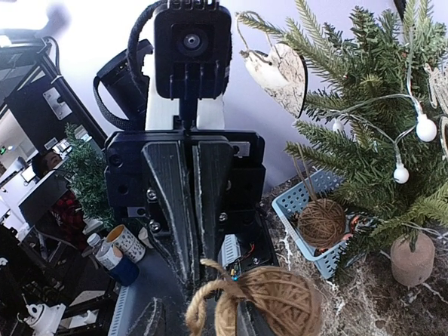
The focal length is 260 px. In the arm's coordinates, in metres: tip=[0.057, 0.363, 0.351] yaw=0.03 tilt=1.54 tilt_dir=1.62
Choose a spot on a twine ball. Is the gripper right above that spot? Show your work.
Twine ball: at (321, 226)
Where the gripper would land: (200, 312)
Offset right in the picture ≈ 0.073 m
Offset up in the picture ≈ 0.133 m
Picture right, in the arm's axes = (cos(yaw), sin(yaw)) = (cos(0.03), sin(0.03)) = (1.000, 0.030)
Picture up, in the arm's axes = (-sin(yaw), cos(yaw)) = (-0.030, 1.000)
Move = offset right × picture right + offset up × picture up = 0.073 × (1.000, 0.030) + 0.133 × (-0.030, 1.000) = (0.069, 0.135) m
New position = tip + move = (0.057, 0.363) + (0.069, 0.135) = (0.126, 0.498) m
Distance to move = √(0.069² + 0.135²) = 0.152 m
Lined up (within 0.02 m)? 0.152 ≥ 0.02, so no
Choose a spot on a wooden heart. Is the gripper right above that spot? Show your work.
Wooden heart: at (279, 72)
Where the gripper would land: (200, 312)
Offset right in the picture ≈ 0.101 m
Offset up in the picture ≈ 0.175 m
Picture right, in the arm's axes = (cos(yaw), sin(yaw)) = (cos(0.03), sin(0.03)) = (1.000, 0.030)
Picture up, in the arm's axes = (-sin(yaw), cos(yaw)) = (-0.030, 1.000)
Move = offset right × picture right + offset up × picture up = 0.101 × (1.000, 0.030) + 0.175 × (-0.030, 1.000) = (0.096, 0.178) m
New position = tip + move = (0.057, 0.363) + (0.096, 0.178) = (0.153, 0.541) m
Distance to move = √(0.096² + 0.178²) = 0.202 m
Lined up (within 0.02 m)? 0.202 ≥ 0.02, so no
